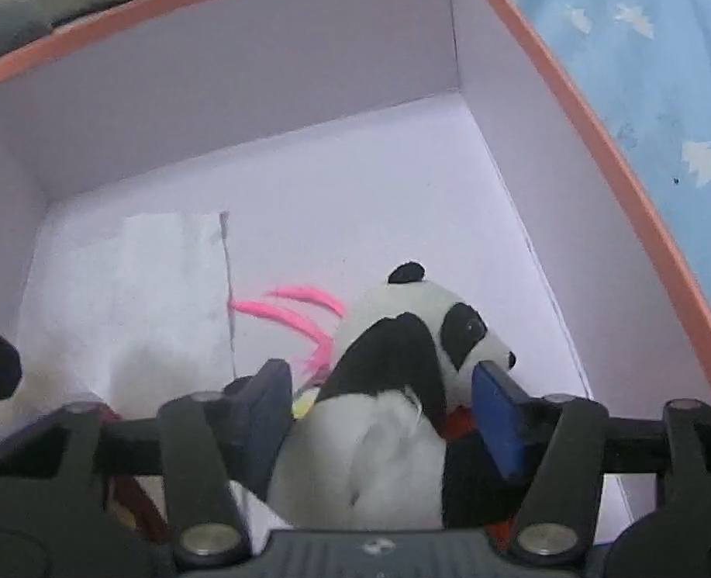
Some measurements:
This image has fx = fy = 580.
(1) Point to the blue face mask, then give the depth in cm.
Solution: not visible
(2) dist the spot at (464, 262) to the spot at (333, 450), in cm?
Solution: 18.1
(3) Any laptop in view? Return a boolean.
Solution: false
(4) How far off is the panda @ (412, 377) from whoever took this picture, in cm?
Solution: 12.7
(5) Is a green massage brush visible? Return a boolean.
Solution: false
